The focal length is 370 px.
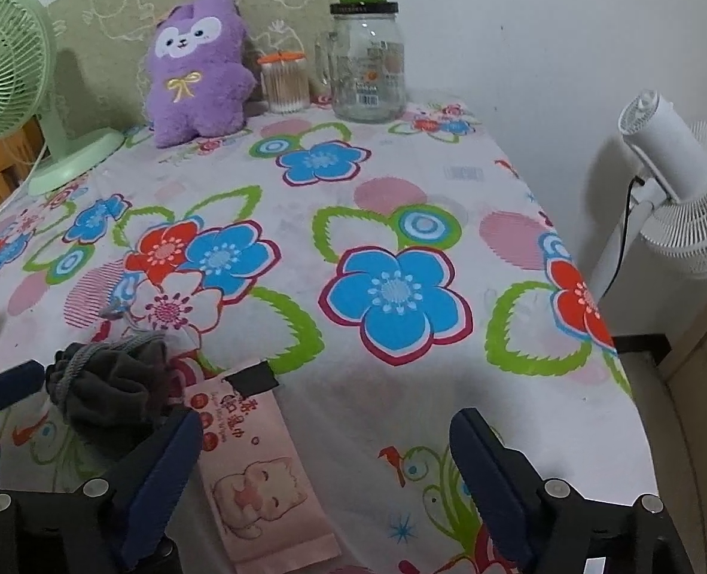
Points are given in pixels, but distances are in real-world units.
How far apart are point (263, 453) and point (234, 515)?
0.027 m

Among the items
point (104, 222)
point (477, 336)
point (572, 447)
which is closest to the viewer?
point (572, 447)

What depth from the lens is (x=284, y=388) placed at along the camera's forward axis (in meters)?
0.158

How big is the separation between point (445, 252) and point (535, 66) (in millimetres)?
437

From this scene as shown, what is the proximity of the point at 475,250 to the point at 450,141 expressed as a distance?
0.572 ft

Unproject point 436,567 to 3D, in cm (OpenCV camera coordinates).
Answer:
(3.2, 9.9, 10.2)

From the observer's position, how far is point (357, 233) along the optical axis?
235 millimetres

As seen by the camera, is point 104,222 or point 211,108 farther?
point 211,108

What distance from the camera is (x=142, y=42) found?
0.394 m

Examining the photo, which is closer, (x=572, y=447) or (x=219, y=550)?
(x=219, y=550)

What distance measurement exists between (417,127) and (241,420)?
1.134ft

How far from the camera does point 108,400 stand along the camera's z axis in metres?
0.119

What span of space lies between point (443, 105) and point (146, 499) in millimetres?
495

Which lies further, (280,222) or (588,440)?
(280,222)

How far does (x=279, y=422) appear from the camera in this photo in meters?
0.136

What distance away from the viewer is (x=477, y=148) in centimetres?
33.3

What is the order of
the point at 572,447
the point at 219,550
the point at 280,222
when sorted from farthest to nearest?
1. the point at 280,222
2. the point at 572,447
3. the point at 219,550

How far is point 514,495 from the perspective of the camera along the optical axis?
0.069 metres

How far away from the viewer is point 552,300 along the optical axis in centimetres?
19.1

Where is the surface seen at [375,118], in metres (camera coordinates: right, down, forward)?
(0.026, -0.185, 0.374)

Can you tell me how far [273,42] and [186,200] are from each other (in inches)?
12.08

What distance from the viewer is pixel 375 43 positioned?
0.319 metres

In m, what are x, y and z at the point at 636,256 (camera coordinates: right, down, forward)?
(0.680, -0.088, 0.688)
